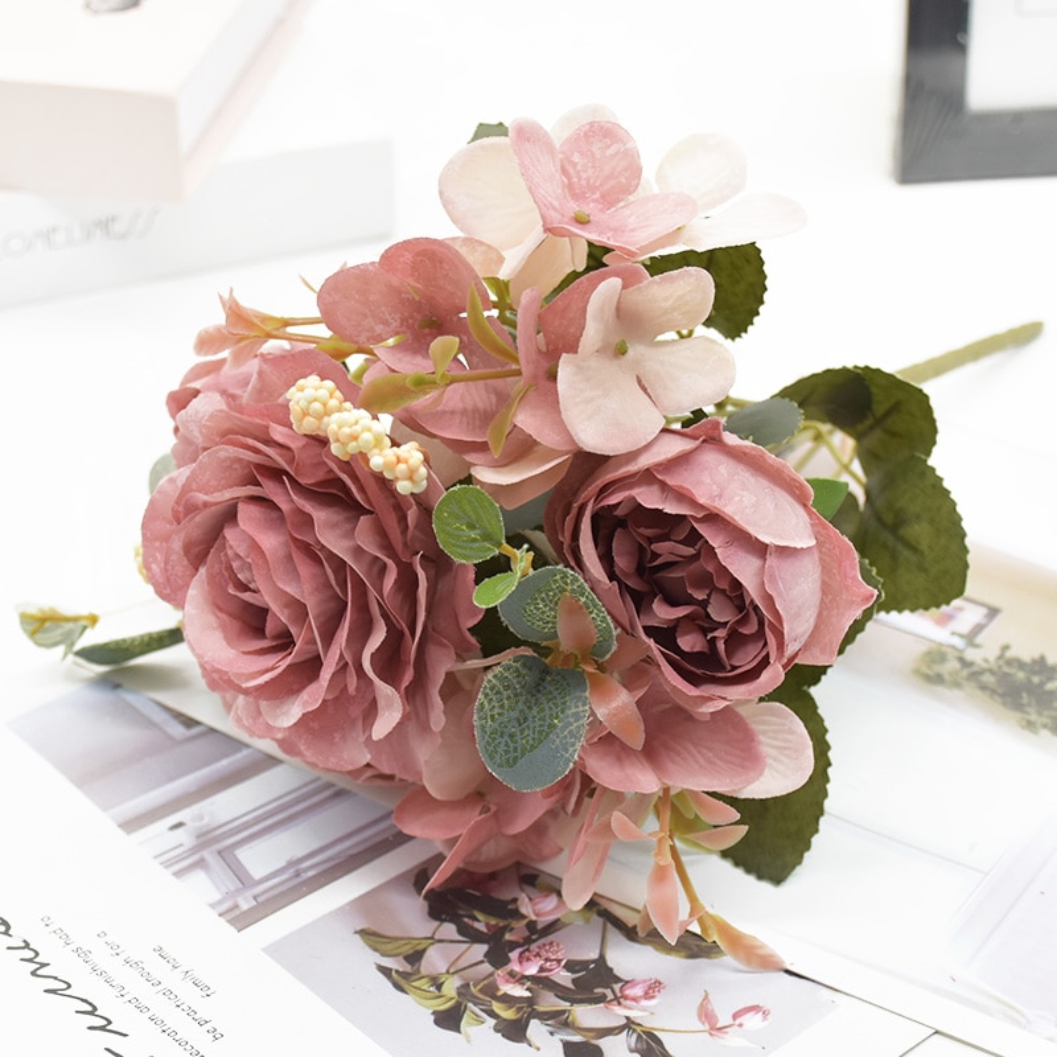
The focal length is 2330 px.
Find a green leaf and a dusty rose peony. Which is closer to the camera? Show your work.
Green leaf: at (789, 810), depth ≈ 52.9 cm
Dusty rose peony: at (305, 579), depth ≈ 47.7 cm
Depths: 47.7 < 52.9
Closer: dusty rose peony
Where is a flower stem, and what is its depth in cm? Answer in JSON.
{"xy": [970, 353], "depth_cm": 77.9}
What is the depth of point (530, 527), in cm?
50.6
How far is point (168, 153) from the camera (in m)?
0.851
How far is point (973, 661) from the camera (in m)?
0.605
